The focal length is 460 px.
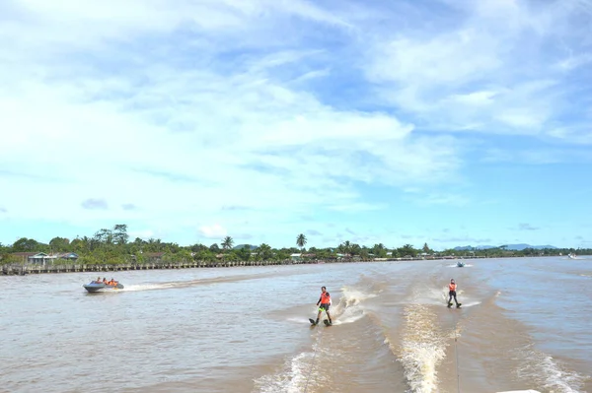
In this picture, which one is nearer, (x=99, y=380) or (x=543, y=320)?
(x=99, y=380)

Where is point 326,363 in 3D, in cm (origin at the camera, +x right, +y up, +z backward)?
(94, -521, -1423)

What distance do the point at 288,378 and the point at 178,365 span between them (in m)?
3.79

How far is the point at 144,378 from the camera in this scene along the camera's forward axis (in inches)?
503

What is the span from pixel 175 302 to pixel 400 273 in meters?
50.5

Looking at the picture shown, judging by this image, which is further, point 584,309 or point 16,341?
point 584,309

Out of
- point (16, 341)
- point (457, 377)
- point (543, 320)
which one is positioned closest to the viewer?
point (457, 377)

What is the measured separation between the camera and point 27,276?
7756 cm

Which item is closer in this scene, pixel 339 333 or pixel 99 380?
pixel 99 380

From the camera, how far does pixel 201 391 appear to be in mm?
11547

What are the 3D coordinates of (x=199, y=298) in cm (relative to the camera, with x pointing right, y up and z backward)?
(-743, -792, -3534)

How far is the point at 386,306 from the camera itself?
92.0ft

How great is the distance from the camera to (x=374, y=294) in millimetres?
37312

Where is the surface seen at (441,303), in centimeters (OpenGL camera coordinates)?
(927, -685, -2916)

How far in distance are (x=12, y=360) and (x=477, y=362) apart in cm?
1489

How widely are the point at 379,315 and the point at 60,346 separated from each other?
14.9m

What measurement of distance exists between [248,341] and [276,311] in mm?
9369

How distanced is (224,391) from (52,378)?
526 cm

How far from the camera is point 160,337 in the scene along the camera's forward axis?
18.8 metres

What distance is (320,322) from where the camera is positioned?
2256cm

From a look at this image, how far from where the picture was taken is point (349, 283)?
53.3m

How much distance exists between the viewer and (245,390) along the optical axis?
11.6m

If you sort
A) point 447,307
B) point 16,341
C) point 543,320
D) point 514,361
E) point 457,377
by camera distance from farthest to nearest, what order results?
point 447,307 > point 543,320 > point 16,341 > point 514,361 > point 457,377
